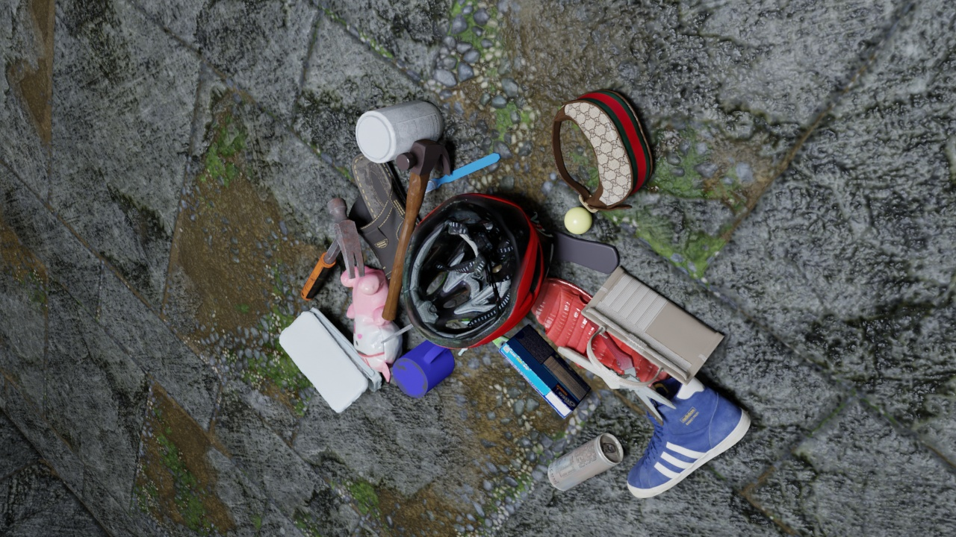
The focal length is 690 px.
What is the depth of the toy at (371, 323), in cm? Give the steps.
Edge pixels: (357, 268), (385, 381)
Actual size parallel to the image plane ≈ 21.9 cm
Apparent size = √((385 - 357)² + (381 - 268)²) = 116 px
Depth = focal length × actual size / apparent size = 690 × 21.9 / 116 = 130.3 cm
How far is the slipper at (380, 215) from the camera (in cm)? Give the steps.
Edge pixels: (392, 164), (386, 275)
Actual size parallel to the image plane ≈ 19.5 cm
Apparent size = √((392 - 386)² + (275 - 164)²) = 111 px
Depth = focal length × actual size / apparent size = 690 × 19.5 / 111 = 121.2 cm
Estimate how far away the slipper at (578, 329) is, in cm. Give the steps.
Edge pixels: (546, 278), (647, 381)
Actual size parallel to the image plane ≈ 22.0 cm
Apparent size = √((647 - 546)² + (381 - 278)²) = 144 px
Depth = focal length × actual size / apparent size = 690 × 22.0 / 144 = 105.4 cm
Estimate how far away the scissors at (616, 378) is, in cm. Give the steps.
Edge pixels: (557, 347), (663, 421)
Actual size parallel to the image plane ≈ 18.5 cm
Apparent size = √((663 - 557)² + (421 - 347)²) = 129 px
Depth = focal length × actual size / apparent size = 690 × 18.5 / 129 = 99.0 cm
